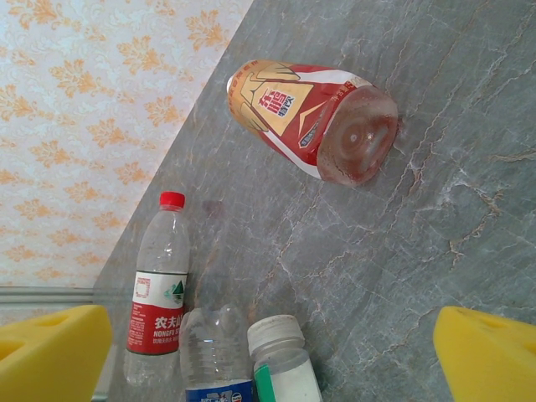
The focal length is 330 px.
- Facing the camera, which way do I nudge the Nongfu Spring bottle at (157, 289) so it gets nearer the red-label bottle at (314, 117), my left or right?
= left
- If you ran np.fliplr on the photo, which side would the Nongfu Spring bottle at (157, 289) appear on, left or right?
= right
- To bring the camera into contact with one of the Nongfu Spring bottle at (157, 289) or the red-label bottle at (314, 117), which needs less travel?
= the red-label bottle
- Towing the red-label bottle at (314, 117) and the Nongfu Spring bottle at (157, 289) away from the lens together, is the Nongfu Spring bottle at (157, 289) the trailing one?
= no
